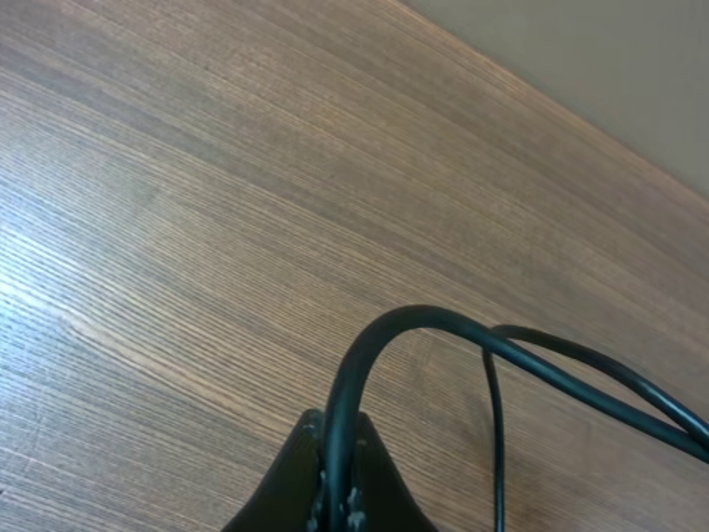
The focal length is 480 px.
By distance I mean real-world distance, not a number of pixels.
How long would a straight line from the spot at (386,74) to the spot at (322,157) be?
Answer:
The 3D distance between the spot at (386,74) and the spot at (322,157) comes to 10.6 centimetres.
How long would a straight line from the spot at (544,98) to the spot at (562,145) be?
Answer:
The 3D distance between the spot at (544,98) and the spot at (562,145) comes to 5.2 centimetres.
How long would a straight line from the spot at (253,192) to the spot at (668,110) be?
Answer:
The 3D distance between the spot at (253,192) and the spot at (668,110) comes to 38.0 centimetres.
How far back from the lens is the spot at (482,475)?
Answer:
Looking through the camera, the spot at (482,475) is about 29.8 centimetres away.
